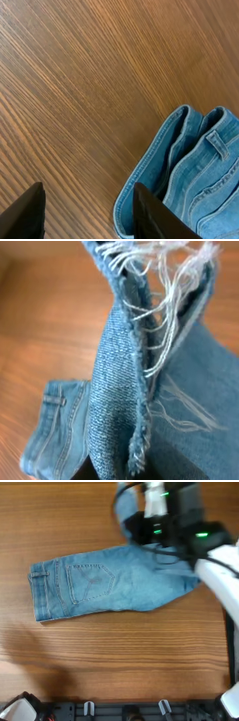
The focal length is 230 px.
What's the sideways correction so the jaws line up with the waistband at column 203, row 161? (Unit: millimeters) 133 mm right
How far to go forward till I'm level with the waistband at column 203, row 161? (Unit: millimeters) About 145 mm
